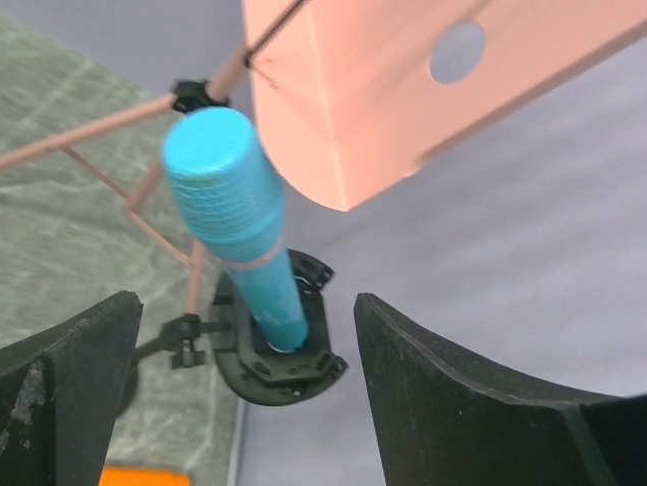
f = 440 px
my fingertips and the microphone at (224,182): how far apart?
Around 4.4 centimeters to the microphone at (224,182).
